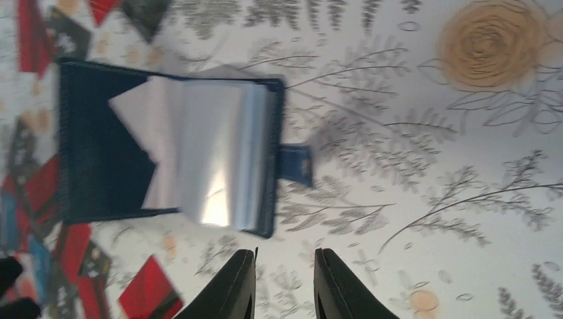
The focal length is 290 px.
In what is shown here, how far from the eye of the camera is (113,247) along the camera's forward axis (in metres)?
0.282

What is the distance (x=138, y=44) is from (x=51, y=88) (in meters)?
0.154

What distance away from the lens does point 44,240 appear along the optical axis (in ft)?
1.145

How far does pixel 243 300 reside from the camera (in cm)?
7.9

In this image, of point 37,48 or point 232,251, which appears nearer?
point 232,251

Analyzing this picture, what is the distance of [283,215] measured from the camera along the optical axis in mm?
186

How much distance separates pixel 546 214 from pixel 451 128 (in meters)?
0.053

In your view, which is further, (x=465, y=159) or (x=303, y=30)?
(x=303, y=30)

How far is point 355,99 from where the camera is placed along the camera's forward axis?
0.158 meters

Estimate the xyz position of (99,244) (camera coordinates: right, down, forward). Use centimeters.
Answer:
(-19.1, 8.5, 29.3)

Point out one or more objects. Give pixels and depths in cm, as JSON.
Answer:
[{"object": "red card", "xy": [149, 296], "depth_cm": 26.0}, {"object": "holder", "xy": [166, 153], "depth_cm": 20.4}]

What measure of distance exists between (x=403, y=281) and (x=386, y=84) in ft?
0.349

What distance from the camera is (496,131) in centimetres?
12.9

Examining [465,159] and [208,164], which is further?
[208,164]

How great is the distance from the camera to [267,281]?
0.645 ft

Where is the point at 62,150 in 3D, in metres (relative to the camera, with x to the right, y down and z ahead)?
(-0.134, -0.007, 0.171)

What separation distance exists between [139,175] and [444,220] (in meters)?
0.189

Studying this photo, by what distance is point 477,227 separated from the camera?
0.135m
